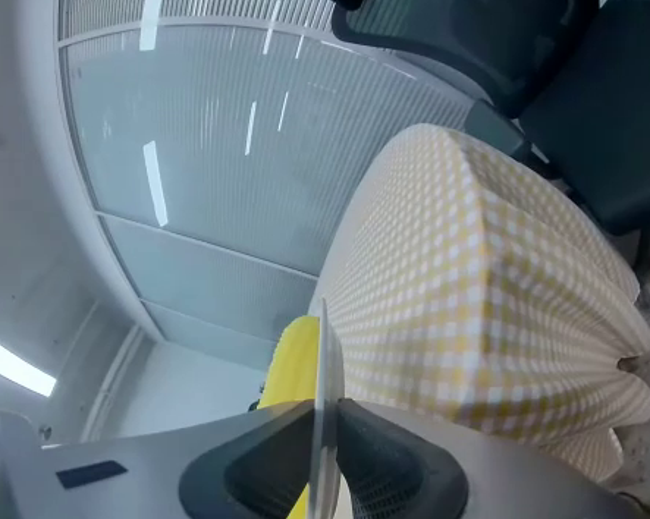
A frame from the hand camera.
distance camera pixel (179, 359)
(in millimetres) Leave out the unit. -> 2527
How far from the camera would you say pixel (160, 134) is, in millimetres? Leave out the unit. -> 845
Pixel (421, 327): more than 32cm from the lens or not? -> no
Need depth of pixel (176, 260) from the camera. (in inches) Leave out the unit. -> 55.7
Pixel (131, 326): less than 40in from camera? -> no
